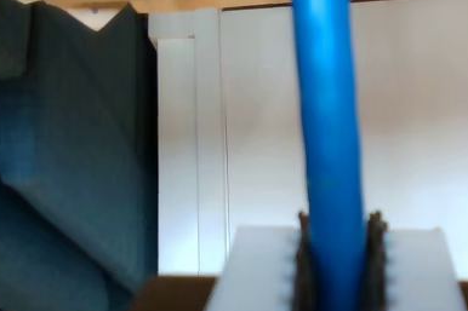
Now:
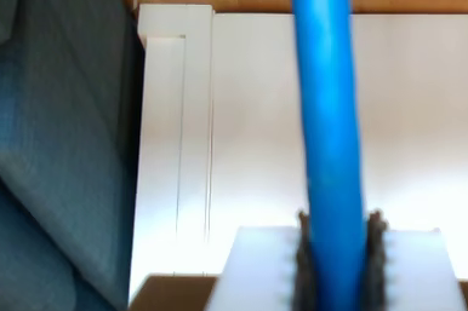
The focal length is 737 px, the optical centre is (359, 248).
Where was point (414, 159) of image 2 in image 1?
[423, 144]
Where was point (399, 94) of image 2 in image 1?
[406, 81]
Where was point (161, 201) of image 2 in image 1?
[182, 201]
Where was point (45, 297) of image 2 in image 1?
[79, 303]
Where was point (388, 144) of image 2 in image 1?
[397, 131]
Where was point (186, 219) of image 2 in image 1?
[206, 217]
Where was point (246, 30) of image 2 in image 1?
[253, 26]
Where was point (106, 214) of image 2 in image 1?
[130, 220]
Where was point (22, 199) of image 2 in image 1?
[49, 218]
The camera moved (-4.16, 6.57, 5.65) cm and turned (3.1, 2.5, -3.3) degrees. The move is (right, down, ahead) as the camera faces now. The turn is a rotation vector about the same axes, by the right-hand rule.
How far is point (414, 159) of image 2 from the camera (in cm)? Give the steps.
Match in image 1: (423, 144)
Lens distortion: small
With the camera's turn undone = (423, 144) rotated by (-3.1, -2.5, 3.3) degrees = (395, 188)
Disparity in y = 188 - 159 = 29 px
Pixels from centre = 188 - 248 = -60 px
Depth = (focal length × move down - pixels from centre × move ahead) / disparity = (737 × 6.57 - (-60) × 5.65) / 29 = (4842.09 - (-339)) / 29 = 5181.09 / 29 = 178.7 cm
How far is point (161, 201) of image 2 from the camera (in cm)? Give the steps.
Match in image 1: (182, 201)
Lens distortion: small
With the camera's turn undone = (182, 201) rotated by (-3.1, -2.5, 3.3) degrees = (150, 229)
Disparity in y = 229 - 201 = 28 px
Pixels from centre = 229 - 248 = -19 px
Depth = (focal length × move down - pixels from centre × move ahead) / disparity = (737 × 6.57 - (-19) × 5.65) / 28 = (4842.09 - (-107.35)) / 28 = 4949.44 / 28 = 176.8 cm
